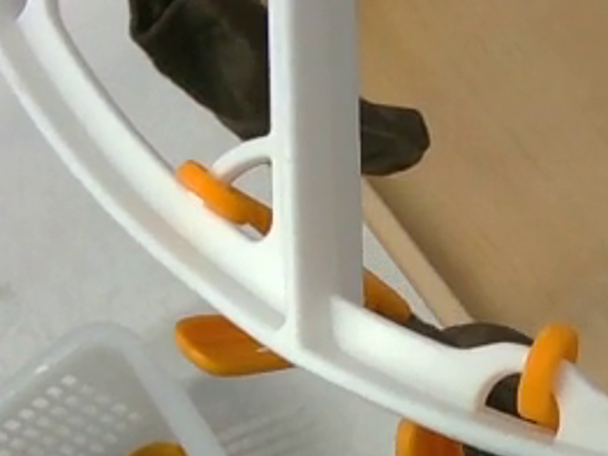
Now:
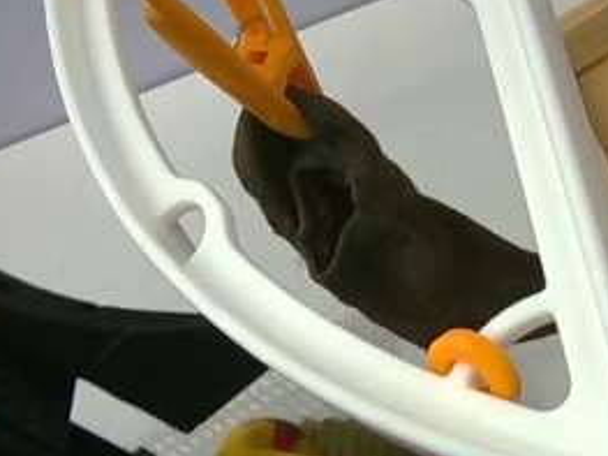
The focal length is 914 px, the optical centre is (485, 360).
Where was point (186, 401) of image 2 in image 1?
moved
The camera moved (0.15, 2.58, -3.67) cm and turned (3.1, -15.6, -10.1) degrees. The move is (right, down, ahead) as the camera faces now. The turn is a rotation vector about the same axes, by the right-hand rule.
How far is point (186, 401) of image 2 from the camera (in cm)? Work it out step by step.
In image 1: it moved, so can't triangulate
Depth ≈ 37.3 cm
